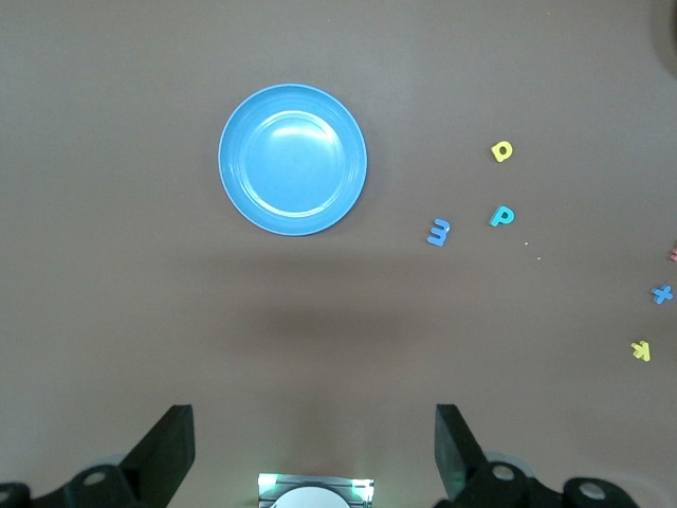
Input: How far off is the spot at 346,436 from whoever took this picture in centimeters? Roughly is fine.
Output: The spot at 346,436 sits about 67 centimetres away.
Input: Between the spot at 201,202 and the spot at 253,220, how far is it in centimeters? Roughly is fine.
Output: ~8 centimetres
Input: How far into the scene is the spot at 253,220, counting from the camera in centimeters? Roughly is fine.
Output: That's 57 centimetres.
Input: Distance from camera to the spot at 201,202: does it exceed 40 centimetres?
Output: Yes
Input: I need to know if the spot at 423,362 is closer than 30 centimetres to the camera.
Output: No
